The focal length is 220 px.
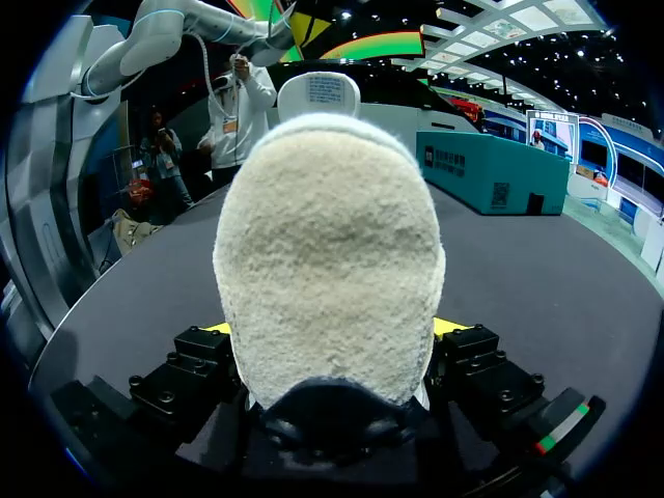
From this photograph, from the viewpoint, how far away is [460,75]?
332.6cm

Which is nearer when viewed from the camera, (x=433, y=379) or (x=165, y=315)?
(x=433, y=379)

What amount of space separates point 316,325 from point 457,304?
0.144 m

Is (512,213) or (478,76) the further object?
(478,76)

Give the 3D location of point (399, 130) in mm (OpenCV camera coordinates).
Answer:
(735, -1265, 2273)

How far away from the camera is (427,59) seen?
124.58 inches

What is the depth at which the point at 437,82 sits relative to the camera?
11.165ft

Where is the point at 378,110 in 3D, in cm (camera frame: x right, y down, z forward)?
(46.9, -145.6, 216.9)

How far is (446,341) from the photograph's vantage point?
0.231 feet

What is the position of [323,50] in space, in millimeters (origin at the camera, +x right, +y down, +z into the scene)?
(-195, -2687, 2281)

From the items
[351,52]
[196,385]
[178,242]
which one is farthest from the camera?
[351,52]

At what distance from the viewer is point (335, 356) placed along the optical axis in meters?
0.053

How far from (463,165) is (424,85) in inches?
102.37

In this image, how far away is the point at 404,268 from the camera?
55mm

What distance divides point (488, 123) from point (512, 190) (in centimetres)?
491.3

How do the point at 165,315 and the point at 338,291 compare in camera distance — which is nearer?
the point at 338,291

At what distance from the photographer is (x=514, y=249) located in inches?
8.48

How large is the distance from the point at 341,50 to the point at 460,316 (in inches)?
145.51

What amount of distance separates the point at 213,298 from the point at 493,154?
16.84 inches

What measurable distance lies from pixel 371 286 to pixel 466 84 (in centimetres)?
563.7

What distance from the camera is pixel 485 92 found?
344.0cm

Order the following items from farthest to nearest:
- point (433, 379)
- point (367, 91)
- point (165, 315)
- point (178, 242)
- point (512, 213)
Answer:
point (367, 91) > point (512, 213) > point (178, 242) > point (165, 315) > point (433, 379)

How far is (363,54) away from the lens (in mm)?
2503
